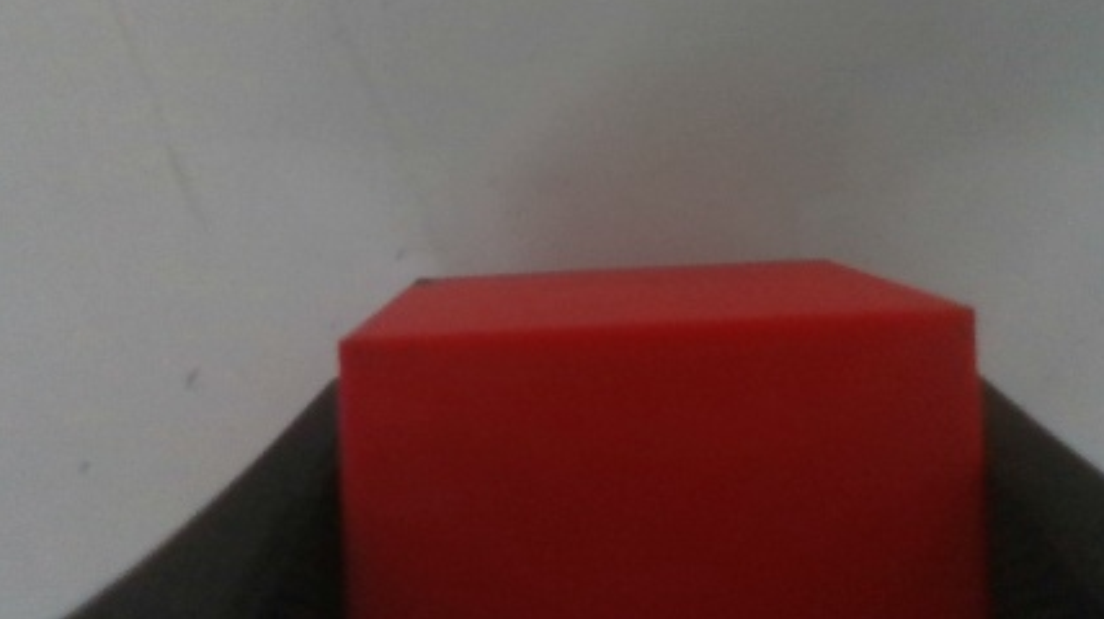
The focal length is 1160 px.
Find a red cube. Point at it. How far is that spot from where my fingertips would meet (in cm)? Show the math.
Where the fingertips would meet: at (663, 446), depth ≈ 11.9 cm
Red cube: at (661, 444), depth ≈ 9.6 cm
Ahead = object depth - fingertip depth = 9.6 - 11.9 = -2.3 cm
Right of the fingertips ≈ -0.1 cm
Down from the fingertips ≈ -0.6 cm
Straight-line distance = √(ahead² + right² + down²) = √((-2.3)² + (-0.1)² + (-0.6)²) = 2.4 cm
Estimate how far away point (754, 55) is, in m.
0.154
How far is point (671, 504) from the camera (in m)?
0.096
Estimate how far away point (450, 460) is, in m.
0.095
